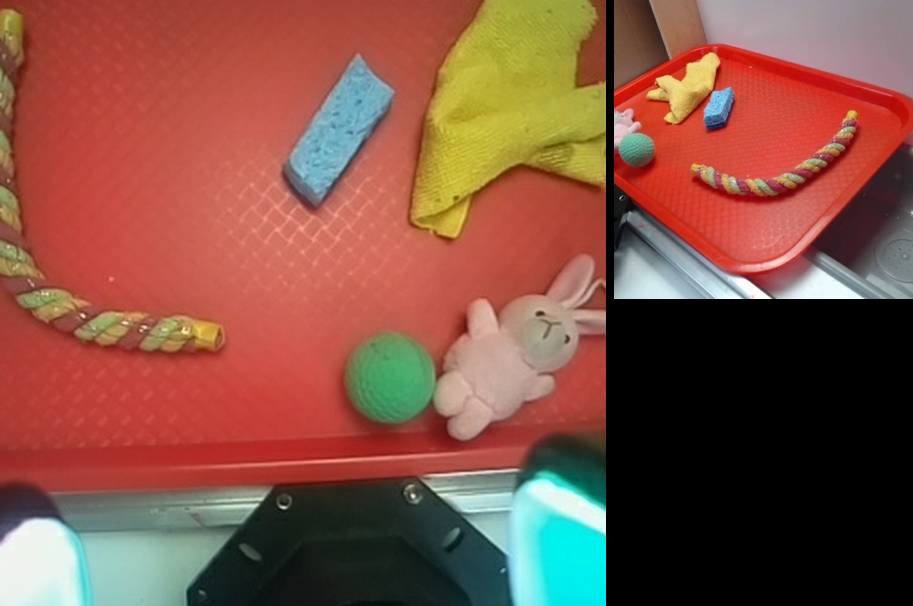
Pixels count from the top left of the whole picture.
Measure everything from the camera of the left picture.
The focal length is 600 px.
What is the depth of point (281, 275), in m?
0.292
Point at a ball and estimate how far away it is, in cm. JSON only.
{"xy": [389, 375], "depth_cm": 25.5}
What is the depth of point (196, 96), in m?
0.299
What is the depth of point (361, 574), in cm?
23.0
